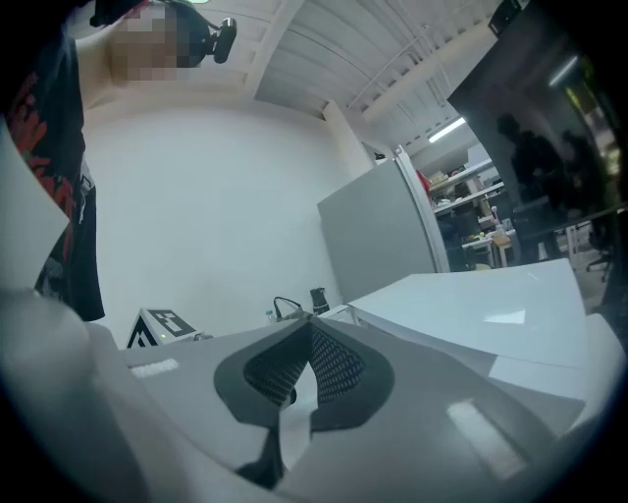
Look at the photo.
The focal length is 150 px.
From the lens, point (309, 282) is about 33.9 in away.
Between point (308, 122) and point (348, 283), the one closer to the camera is point (348, 283).
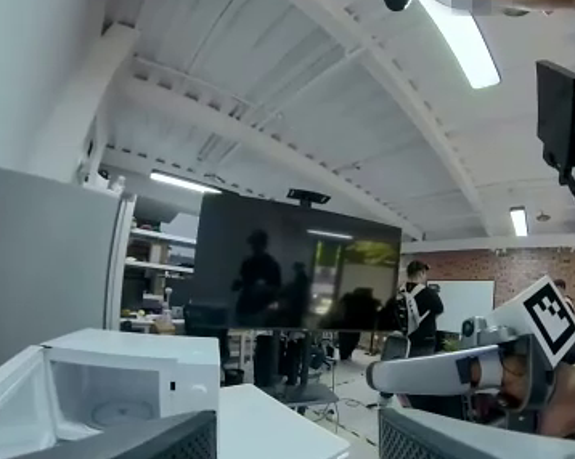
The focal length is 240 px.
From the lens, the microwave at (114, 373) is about 23.8 in away.
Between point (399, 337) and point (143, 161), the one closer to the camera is point (399, 337).
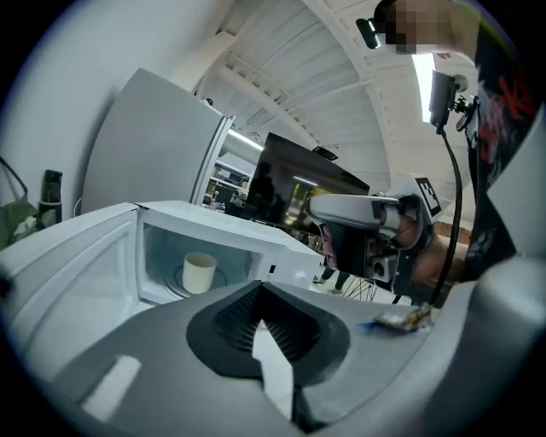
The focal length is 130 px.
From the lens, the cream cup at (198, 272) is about 11.1 in away.
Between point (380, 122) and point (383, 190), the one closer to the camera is point (380, 122).
